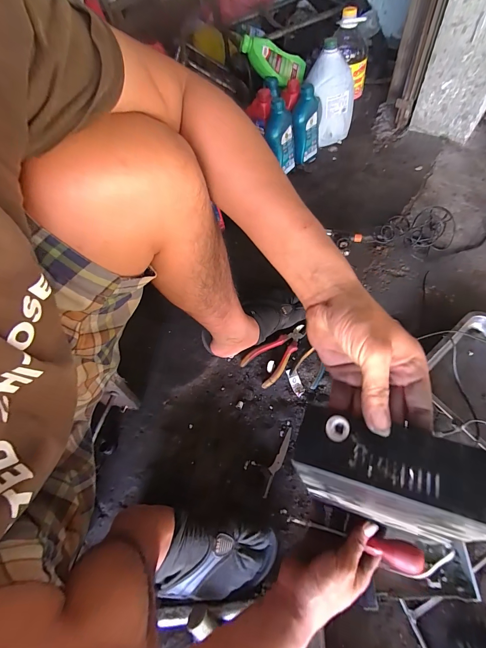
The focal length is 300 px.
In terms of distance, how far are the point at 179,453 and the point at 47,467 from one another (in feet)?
1.39

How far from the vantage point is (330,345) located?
0.28m

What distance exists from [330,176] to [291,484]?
94.6 cm

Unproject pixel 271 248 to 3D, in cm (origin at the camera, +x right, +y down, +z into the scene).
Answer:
(3.4, -8.4, 30.9)

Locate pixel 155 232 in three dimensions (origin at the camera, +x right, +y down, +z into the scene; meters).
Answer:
(-0.078, -0.089, 0.284)

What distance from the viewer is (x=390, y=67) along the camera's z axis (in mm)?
1207

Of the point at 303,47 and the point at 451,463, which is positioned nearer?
the point at 451,463

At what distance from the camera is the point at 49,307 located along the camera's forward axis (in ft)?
0.92

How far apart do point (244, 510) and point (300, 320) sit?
0.40 metres

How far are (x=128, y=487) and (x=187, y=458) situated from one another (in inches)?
4.62

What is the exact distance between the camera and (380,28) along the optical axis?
120.1cm

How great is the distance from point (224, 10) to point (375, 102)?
35.77 inches

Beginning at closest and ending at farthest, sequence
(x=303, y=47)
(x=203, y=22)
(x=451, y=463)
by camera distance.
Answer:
(x=451, y=463)
(x=303, y=47)
(x=203, y=22)

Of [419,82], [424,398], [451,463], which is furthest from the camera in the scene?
[419,82]

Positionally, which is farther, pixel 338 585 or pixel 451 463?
pixel 338 585

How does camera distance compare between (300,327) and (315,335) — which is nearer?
(315,335)

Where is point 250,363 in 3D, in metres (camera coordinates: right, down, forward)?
(0.028, 0.088, 0.728)

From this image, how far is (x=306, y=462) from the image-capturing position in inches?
9.97

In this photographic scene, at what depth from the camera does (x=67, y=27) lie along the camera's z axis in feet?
0.63

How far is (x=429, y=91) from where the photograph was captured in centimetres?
86.9

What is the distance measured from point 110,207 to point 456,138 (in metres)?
1.25

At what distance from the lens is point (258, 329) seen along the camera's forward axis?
63.9cm

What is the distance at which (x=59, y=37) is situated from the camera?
0.19m
